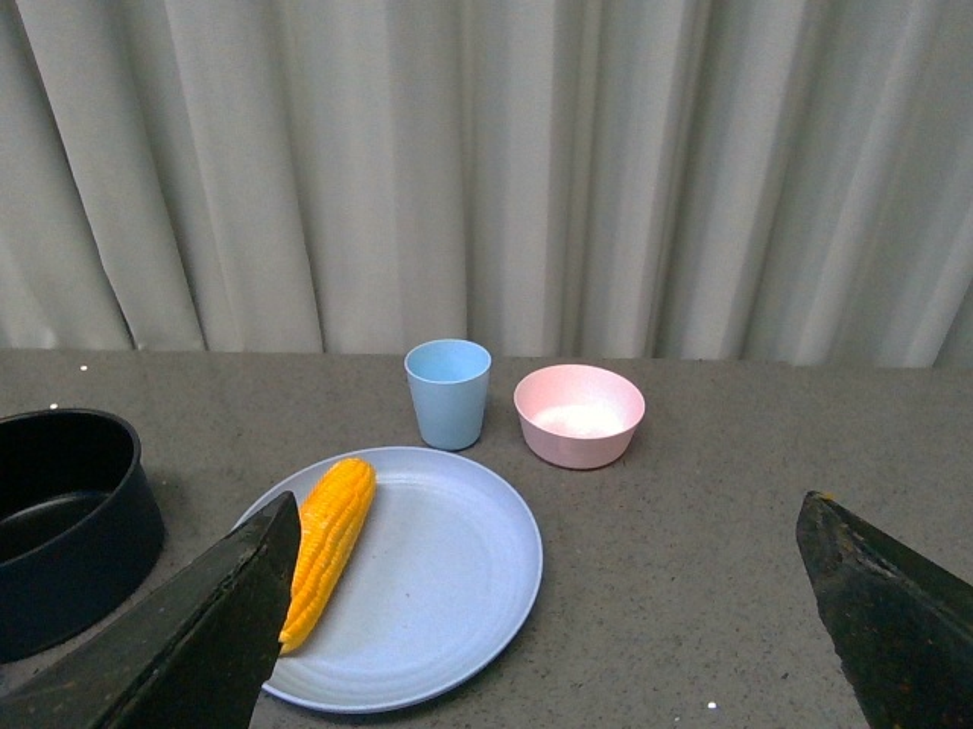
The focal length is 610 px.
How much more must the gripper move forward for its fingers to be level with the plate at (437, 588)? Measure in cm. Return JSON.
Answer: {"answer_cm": 21.3}
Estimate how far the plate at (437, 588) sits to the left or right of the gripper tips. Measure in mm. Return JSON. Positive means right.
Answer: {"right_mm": -44}
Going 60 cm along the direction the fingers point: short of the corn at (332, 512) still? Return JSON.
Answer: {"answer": false}
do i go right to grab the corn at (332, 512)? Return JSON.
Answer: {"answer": false}
